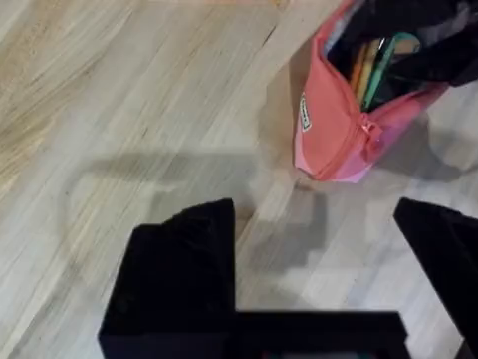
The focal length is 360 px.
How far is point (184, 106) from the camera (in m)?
0.39
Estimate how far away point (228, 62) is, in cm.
40.2
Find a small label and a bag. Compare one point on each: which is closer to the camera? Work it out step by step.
Small label: pixel (306, 121), depth ≈ 38.0 cm
Bag: pixel (346, 136), depth ≈ 32.8 cm
Compare the depths: 32.8 < 38.0
Closer: bag
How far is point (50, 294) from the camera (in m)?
0.37
